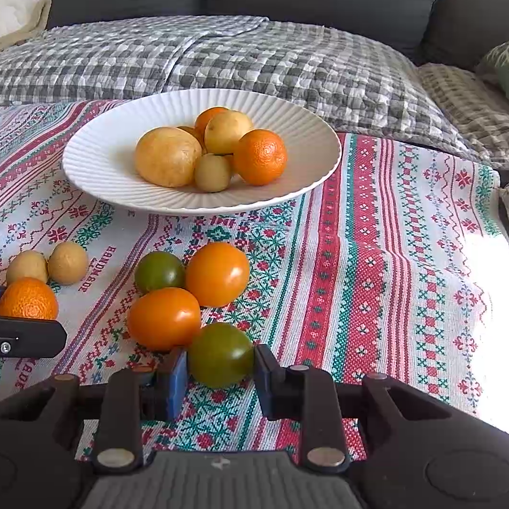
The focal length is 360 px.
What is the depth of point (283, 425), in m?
0.141
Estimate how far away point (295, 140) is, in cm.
27.4
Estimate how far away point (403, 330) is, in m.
0.177
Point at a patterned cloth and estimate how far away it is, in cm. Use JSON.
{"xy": [391, 268], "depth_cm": 19.4}
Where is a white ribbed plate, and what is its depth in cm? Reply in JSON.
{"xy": [99, 154], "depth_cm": 26.1}
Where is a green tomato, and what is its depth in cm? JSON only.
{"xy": [221, 355], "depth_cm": 13.4}
